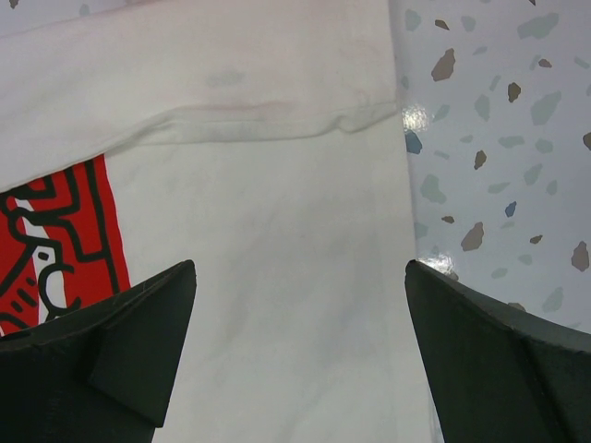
Question: I'm checking: the spot at (x=102, y=82) further than 20 centimetres from the camera?
Answer: yep

Question: I'm checking: the spot at (x=144, y=212) further than 40 centimetres from the camera?
Answer: nope

Question: I'm checking: the spot at (x=565, y=113) further than 40 centimetres from the camera?
Answer: nope

Question: I'm checking: the spot at (x=229, y=341) further than 40 centimetres from the camera?
Answer: nope

Question: I'm checking: the spot at (x=104, y=307) further than 6 centimetres from the camera?
Answer: yep

Question: I'm checking: the spot at (x=363, y=383) further than 20 centimetres from the camera?
Answer: yep

Question: please estimate depth for the spot at (x=367, y=129)
Answer: Roughly 25.2 centimetres.

Question: Now find how far the spot at (x=367, y=129) is from the spot at (x=104, y=307).
Answer: 20.6 centimetres or so.

